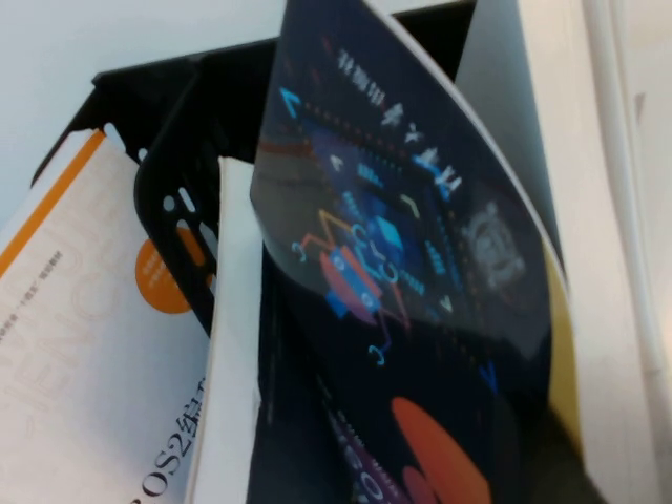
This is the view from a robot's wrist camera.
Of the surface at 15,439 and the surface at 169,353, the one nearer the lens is the surface at 15,439.
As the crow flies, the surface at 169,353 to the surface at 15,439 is nine centimetres.
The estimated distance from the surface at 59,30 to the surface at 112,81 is four centimetres.
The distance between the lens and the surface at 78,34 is thirty-six centimetres.
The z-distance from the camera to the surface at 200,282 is thirty-two centimetres.
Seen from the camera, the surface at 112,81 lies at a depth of thirty-six centimetres.
